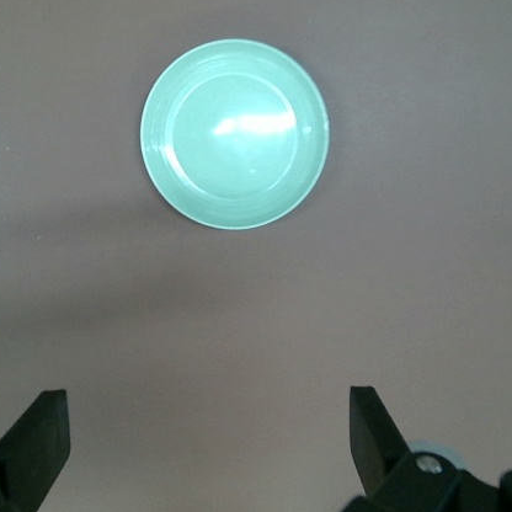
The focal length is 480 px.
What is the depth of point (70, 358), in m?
0.559
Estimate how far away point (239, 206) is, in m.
0.524
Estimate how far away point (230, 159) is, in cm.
52.3
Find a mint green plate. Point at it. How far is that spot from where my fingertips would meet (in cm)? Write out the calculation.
Where the fingertips would meet: pixel (209, 395), depth: about 16.4 cm
Mint green plate: pixel (233, 133), depth: about 51.8 cm
Ahead = object depth - fingertip depth = 51.8 - 16.4 = 35.4 cm
Right of the fingertips: about 0.3 cm
Down from the fingertips: about -15.6 cm
Total distance = sqrt(ahead^2 + right^2 + down^2) = sqrt(35.4^2 + 0.3^2 + (-15.6)^2) = 38.7 cm
